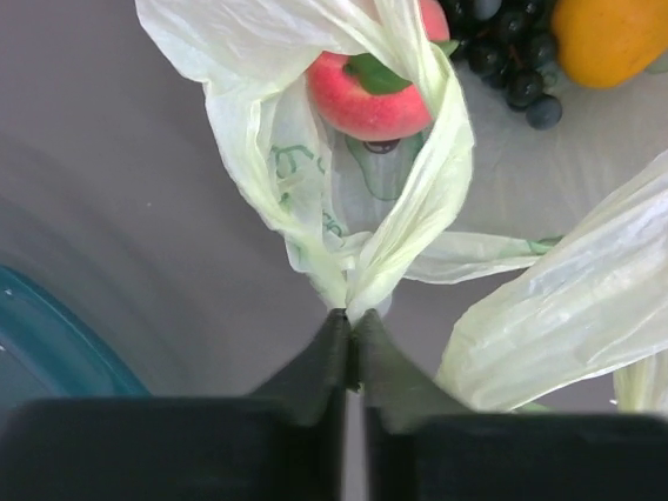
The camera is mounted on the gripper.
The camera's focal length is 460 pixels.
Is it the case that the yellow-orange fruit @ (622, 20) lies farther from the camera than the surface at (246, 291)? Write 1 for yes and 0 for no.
0
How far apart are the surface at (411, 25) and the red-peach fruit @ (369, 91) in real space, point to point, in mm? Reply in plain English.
The Euclidean distance from the surface at (411, 25) to the red-peach fruit @ (369, 91) measures 65 millimetres.
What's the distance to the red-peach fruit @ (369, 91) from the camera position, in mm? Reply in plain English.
Relative to the camera, the red-peach fruit @ (369, 91) sits at a depth of 211 millimetres.
